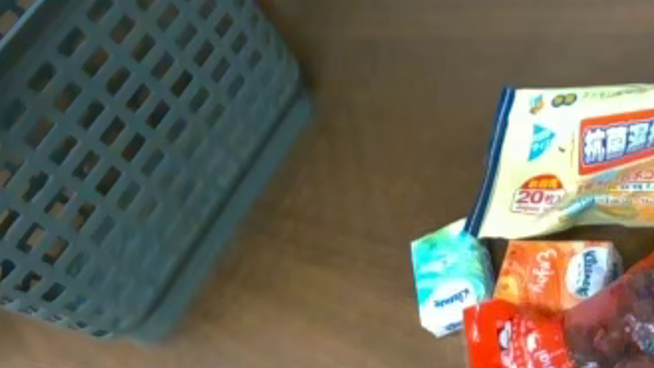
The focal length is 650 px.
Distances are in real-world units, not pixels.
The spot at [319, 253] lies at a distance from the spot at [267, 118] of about 18 cm.
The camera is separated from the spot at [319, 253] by 59 cm.
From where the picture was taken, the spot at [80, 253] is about 59 cm away.
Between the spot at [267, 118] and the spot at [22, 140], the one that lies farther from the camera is the spot at [267, 118].
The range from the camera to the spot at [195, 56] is 62 cm.
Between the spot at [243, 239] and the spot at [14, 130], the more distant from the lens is the spot at [243, 239].
